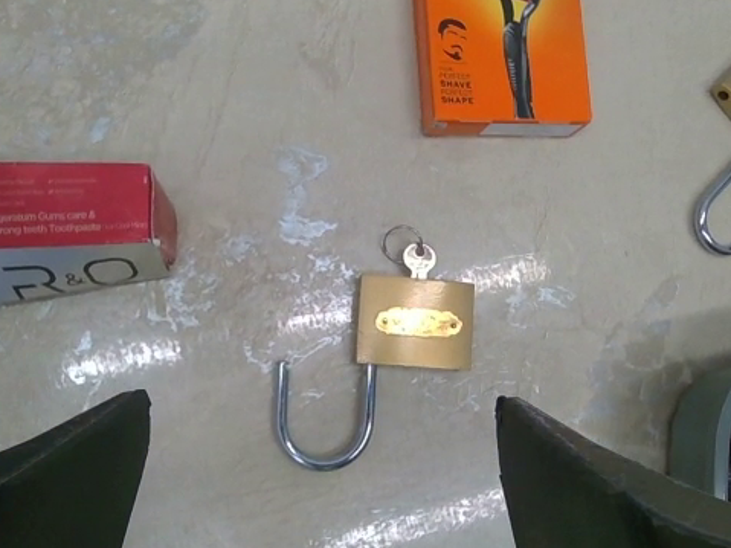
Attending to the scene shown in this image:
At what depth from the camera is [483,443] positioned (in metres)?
0.345

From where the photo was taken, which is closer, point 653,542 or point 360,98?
point 653,542

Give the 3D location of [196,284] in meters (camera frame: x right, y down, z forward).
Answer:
(-0.094, 0.006, 0.328)

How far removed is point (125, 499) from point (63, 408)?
0.207 m

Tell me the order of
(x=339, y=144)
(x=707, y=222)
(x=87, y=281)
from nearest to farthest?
(x=87, y=281) < (x=339, y=144) < (x=707, y=222)

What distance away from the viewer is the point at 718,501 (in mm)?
83

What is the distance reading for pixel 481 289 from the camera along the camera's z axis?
35.9 cm

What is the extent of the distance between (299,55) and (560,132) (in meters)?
0.166

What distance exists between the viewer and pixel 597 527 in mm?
86

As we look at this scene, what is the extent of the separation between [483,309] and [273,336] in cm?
12.5

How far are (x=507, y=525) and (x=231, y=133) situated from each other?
0.913ft

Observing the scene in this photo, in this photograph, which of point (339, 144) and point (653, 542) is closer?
point (653, 542)

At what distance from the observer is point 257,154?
13.60 inches

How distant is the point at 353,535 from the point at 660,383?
0.213 meters

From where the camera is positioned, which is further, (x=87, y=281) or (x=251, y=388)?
(x=251, y=388)

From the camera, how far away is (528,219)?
0.372 metres

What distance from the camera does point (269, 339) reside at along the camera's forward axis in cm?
33.1

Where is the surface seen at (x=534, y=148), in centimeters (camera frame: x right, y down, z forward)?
(10.6, -7.8, 38.0)

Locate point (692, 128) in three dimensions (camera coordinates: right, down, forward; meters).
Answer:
(0.218, -0.097, 0.405)

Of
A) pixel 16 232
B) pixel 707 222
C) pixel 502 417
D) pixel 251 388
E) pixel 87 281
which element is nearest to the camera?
pixel 502 417

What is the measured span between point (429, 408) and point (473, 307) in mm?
64

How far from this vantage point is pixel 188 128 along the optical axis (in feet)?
1.116

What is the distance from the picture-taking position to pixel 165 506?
1.006 feet
